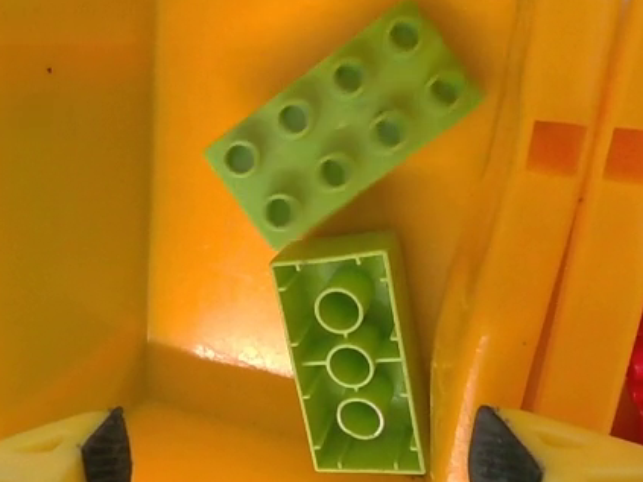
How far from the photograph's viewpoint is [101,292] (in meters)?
0.17

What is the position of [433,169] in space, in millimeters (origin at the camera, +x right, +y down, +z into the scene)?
(29, -19, 159)

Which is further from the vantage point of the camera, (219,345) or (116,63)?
(219,345)

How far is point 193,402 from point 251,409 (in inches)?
0.84

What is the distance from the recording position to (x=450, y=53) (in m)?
0.14

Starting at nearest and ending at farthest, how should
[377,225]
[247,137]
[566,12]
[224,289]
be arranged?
[566,12] < [247,137] < [377,225] < [224,289]

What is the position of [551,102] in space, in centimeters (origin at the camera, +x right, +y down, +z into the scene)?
(3.1, -1.8, 8.0)

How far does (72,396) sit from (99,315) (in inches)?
0.93

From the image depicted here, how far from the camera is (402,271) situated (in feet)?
0.53

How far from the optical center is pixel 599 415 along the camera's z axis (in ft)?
0.30

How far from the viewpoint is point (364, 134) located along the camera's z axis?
0.14m

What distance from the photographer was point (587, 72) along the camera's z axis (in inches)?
3.07

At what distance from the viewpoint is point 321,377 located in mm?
171

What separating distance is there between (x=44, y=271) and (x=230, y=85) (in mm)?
71

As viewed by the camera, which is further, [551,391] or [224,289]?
[224,289]

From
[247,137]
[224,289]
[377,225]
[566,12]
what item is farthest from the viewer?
[224,289]

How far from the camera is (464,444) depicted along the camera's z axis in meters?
0.10

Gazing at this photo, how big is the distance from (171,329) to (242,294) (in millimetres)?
31

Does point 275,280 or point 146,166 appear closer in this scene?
point 275,280

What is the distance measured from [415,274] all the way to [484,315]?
7.5 centimetres

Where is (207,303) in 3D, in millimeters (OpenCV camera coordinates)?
(-37, 20, 192)

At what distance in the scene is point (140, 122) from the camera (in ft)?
0.56

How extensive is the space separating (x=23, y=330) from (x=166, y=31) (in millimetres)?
91
